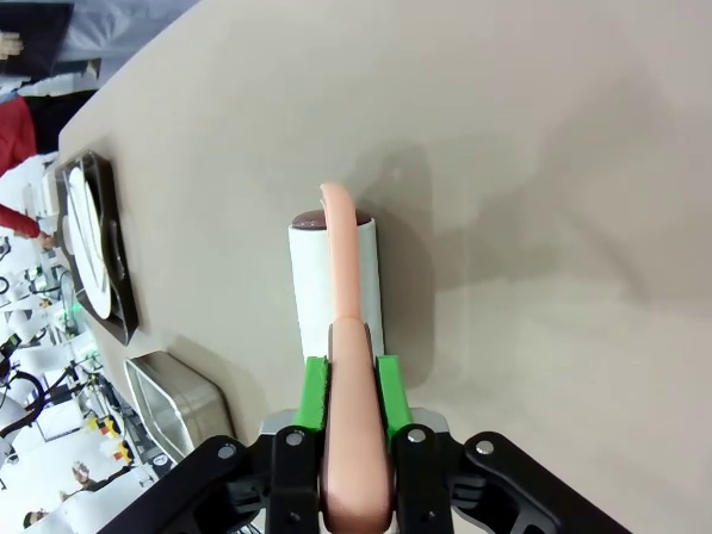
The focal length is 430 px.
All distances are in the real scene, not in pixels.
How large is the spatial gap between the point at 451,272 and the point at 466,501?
12.6cm

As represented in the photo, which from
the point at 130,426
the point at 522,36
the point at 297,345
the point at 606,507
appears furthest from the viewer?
the point at 130,426

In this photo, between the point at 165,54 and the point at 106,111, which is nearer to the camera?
the point at 165,54

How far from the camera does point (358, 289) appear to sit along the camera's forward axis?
0.167 meters

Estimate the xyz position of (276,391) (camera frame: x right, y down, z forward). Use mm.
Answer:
(-68, 106, 352)

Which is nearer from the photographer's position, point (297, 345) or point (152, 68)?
point (297, 345)

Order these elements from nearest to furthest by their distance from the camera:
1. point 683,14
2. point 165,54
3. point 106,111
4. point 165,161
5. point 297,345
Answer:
point 683,14 → point 297,345 → point 165,54 → point 165,161 → point 106,111

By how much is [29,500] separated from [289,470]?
11.538 ft

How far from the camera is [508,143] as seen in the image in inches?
6.77

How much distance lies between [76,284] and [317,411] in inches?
35.42

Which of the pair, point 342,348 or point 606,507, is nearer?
point 342,348

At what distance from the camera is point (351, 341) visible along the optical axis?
147 mm

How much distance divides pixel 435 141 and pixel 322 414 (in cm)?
13.6

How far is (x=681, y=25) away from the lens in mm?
108

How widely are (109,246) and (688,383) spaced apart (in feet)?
2.086

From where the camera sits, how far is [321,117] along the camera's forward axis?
0.240 meters

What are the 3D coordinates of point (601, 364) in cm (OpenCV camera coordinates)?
(10.8, 4.3, 16.6)

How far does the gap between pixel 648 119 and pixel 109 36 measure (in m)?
1.847

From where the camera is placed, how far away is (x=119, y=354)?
73.6 centimetres

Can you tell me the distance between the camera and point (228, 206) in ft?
1.078

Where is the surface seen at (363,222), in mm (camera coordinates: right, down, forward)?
(3, -21, 204)

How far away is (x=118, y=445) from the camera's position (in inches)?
70.59

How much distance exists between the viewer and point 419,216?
0.213 metres
